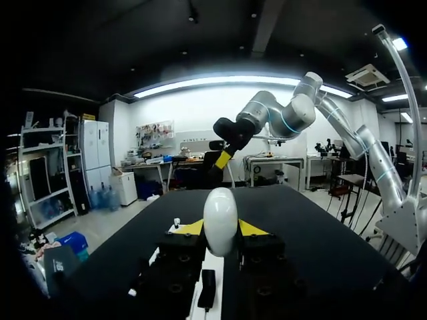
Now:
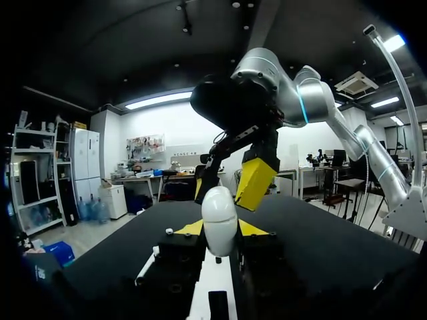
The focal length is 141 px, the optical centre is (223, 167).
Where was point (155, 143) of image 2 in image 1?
[164, 130]
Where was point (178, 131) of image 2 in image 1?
[187, 118]
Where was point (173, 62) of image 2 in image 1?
[181, 50]
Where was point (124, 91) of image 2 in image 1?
[132, 80]
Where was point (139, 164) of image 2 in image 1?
[149, 150]
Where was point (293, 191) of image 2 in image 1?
[300, 180]
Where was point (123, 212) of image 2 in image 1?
[133, 198]
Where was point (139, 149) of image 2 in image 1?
[149, 135]
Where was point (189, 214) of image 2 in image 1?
[195, 203]
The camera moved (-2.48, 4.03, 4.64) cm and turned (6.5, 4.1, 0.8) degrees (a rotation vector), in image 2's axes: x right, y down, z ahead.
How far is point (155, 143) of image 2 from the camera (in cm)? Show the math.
Same point in image 1: (164, 130)
Lens distortion: too large to triangulate
Depth by eye ≈ 307.2 cm
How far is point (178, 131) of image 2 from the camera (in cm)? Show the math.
Same point in image 1: (187, 118)
Lens distortion: too large to triangulate
Depth by eye ≈ 310.2 cm
